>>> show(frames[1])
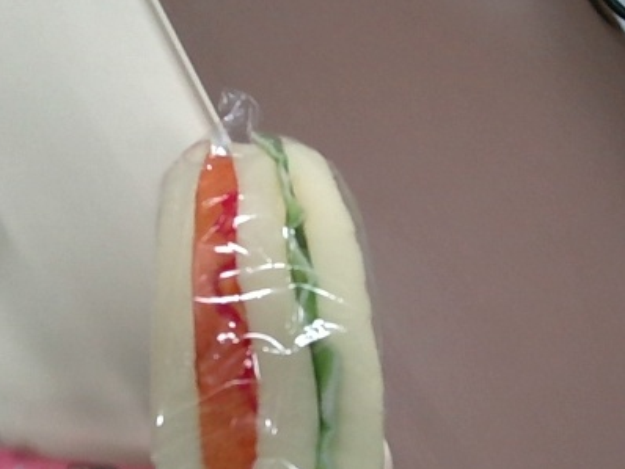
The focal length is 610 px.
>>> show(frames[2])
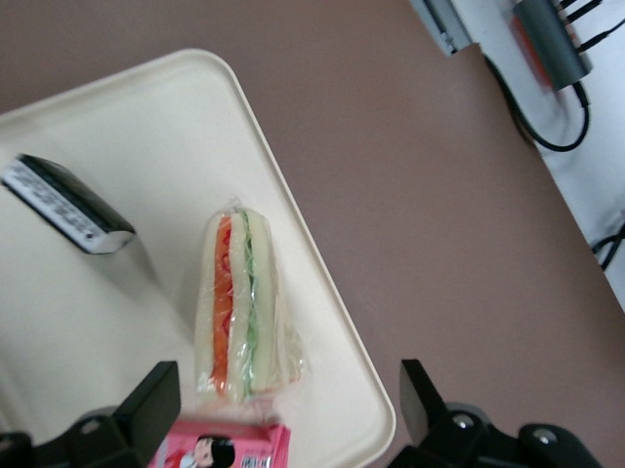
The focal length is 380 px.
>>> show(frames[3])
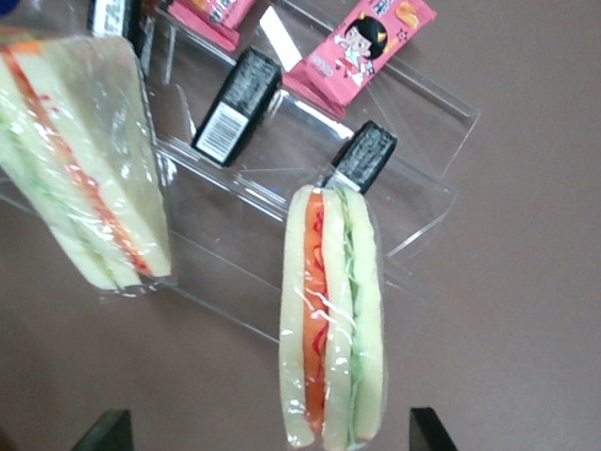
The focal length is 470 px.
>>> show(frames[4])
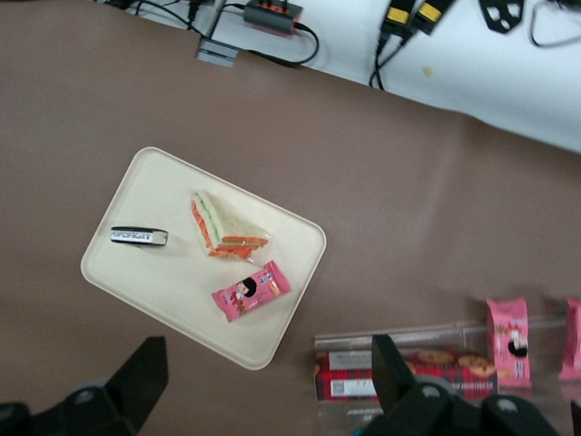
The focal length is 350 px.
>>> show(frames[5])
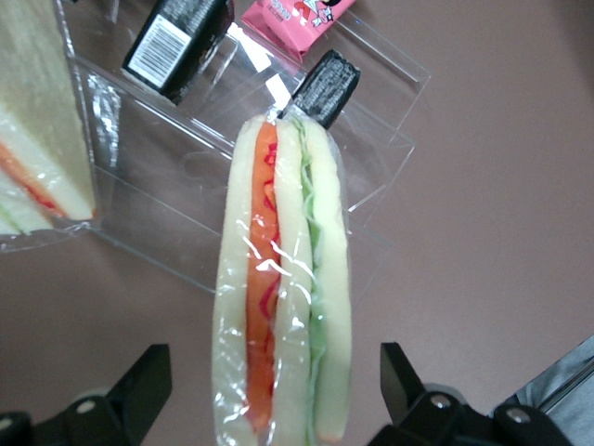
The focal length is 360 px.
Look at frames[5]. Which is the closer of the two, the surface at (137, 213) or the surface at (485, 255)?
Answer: The nearer one is the surface at (137, 213).
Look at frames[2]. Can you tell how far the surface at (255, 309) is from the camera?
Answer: It's 24.5 centimeters away.
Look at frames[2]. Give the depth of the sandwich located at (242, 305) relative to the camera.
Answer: 24.4 centimeters from the camera.
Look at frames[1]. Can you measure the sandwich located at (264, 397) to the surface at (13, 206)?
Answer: I'd say 25.6 centimeters.
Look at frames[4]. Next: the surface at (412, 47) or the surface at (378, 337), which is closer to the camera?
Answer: The surface at (378, 337) is nearer.
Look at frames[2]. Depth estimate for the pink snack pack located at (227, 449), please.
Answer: 27.7 centimeters from the camera.
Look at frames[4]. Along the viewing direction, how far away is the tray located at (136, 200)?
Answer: Looks like 63.4 centimeters.
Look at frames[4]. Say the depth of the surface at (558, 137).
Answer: Its depth is about 58.2 centimeters.
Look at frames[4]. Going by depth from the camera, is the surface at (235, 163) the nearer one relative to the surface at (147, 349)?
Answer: No.
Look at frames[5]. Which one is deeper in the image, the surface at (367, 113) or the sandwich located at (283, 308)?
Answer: The surface at (367, 113) is deeper.
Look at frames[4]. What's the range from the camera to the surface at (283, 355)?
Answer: Looks like 58.7 centimeters.
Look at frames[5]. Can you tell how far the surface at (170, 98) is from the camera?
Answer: Roughly 20.6 centimeters from the viewpoint.
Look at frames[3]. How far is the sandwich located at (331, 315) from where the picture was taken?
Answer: Maybe 23.2 centimeters.
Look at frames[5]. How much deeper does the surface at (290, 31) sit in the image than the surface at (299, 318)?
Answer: The surface at (290, 31) is 14.6 centimeters farther back.
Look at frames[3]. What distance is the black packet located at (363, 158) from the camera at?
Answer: Around 30.7 centimeters.
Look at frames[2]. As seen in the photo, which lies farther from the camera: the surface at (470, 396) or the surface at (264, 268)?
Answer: Looks like the surface at (470, 396).
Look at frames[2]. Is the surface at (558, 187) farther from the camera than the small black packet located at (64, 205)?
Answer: Yes.
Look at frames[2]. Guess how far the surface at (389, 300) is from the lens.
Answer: Somewhere near 34.2 centimeters.
